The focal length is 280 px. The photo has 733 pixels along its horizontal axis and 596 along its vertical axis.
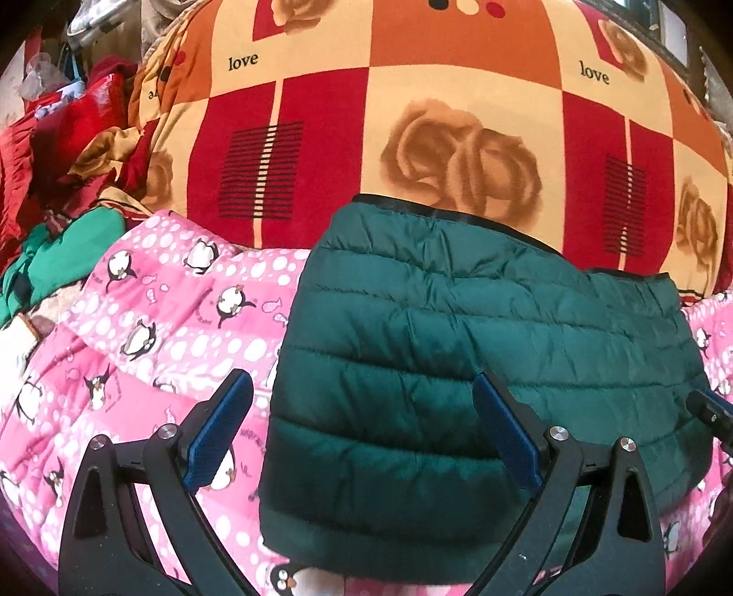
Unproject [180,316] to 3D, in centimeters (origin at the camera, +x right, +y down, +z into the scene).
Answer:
(-19.5, 1.7, 25.8)

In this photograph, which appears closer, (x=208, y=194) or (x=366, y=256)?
(x=366, y=256)

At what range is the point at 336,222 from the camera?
0.206 meters

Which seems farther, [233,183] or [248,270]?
[233,183]

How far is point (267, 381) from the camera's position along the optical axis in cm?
20.7

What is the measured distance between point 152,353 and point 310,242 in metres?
0.225

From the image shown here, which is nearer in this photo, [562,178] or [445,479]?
[445,479]

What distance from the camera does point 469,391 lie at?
13.2 cm

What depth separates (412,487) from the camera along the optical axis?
10.8cm

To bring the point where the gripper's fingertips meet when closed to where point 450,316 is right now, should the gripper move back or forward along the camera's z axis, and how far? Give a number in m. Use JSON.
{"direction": "forward", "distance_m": 0.028}

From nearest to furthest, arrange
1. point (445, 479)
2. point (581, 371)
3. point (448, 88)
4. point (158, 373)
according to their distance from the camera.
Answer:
point (445, 479) → point (581, 371) → point (158, 373) → point (448, 88)

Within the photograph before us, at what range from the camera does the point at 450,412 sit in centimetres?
12.5

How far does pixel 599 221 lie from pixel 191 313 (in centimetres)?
51.7

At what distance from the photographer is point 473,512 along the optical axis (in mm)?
96

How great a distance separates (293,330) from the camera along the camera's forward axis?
0.164 metres

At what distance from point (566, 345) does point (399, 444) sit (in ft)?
0.388

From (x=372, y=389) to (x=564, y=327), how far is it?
128mm

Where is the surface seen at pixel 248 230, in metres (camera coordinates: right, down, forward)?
(-0.154, -0.094, 0.350)

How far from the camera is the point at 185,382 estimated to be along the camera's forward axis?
0.657ft

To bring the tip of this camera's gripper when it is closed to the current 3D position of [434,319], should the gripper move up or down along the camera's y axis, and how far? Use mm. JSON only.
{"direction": "up", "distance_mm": 24}

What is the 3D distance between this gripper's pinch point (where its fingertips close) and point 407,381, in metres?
0.024

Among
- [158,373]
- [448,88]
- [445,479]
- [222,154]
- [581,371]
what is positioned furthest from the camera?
[222,154]

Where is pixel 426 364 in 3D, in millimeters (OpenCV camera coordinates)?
(33, 33, 142)

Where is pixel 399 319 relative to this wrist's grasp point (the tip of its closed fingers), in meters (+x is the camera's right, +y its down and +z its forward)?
(0.020, -0.024, 0.025)

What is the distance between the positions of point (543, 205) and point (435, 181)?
0.140 meters

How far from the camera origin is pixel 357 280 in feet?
0.578

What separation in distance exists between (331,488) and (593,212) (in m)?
0.411
